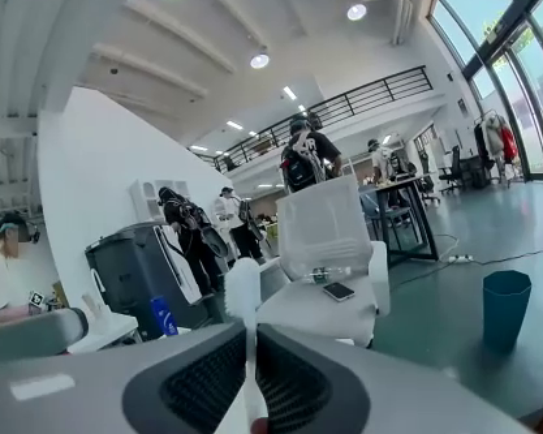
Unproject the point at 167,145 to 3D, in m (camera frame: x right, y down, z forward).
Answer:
(-1.961, -1.392, 3.345)

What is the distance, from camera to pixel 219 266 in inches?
99.11

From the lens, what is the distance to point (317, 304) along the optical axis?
670 millimetres

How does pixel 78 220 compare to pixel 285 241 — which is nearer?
pixel 285 241

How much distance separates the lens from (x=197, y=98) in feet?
20.305

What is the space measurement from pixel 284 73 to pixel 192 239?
574.6 centimetres

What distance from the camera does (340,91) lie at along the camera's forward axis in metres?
5.025

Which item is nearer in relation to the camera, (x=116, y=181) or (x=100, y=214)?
(x=100, y=214)

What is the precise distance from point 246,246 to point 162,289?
2409mm

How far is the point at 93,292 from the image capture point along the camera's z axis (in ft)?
3.791

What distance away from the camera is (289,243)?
1004mm

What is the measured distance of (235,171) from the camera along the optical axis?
639.8 centimetres

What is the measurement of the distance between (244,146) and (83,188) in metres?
5.446

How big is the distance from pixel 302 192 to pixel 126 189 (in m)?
2.609

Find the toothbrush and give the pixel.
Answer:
[241, 286]

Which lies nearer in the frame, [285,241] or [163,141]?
[285,241]

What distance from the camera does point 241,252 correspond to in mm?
3665

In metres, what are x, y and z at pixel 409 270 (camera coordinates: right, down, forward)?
(1.177, 0.438, 1.470)
